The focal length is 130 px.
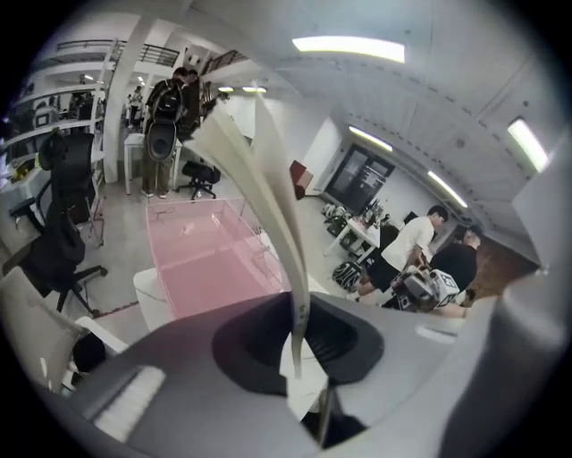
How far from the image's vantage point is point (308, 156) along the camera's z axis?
10.364ft

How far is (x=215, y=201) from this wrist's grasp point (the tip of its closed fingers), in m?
0.380

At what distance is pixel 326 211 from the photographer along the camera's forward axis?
3.875 m

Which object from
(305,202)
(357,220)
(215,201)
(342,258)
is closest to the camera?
(215,201)

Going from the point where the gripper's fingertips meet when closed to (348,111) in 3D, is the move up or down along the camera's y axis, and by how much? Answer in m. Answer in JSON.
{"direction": "up", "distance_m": 3.071}

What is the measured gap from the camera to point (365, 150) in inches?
166.13

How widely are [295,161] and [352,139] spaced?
2.606m

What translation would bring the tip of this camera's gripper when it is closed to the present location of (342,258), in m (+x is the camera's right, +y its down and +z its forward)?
(1.081, 0.559, 2.464)

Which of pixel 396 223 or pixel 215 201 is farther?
pixel 396 223

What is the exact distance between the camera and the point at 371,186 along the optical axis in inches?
174.29

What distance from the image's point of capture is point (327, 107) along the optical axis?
2466mm

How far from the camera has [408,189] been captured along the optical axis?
3.634 metres

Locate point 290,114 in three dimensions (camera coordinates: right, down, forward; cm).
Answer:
(3.7, -302.2, 298.9)

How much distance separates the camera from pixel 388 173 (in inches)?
156.32

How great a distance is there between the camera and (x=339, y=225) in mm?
3020

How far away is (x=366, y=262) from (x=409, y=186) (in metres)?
3.488

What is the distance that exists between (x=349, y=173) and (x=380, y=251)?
3.547 metres

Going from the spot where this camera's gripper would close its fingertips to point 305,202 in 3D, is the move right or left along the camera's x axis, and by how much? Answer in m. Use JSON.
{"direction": "right", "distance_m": 0.497}

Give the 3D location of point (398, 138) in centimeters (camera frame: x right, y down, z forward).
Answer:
(265.2, -217.3, 236.3)

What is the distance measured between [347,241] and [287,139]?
297.2 centimetres

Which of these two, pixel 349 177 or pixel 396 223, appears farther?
pixel 349 177

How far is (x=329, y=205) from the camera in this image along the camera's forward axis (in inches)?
151.70

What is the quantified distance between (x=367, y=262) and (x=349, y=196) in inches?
127.49

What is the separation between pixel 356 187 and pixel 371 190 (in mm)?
590

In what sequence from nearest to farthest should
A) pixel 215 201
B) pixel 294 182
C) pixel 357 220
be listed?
1. pixel 215 201
2. pixel 357 220
3. pixel 294 182

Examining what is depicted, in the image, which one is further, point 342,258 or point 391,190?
point 391,190

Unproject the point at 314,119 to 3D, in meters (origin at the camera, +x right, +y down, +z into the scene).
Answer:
(0.615, -2.618, 2.712)
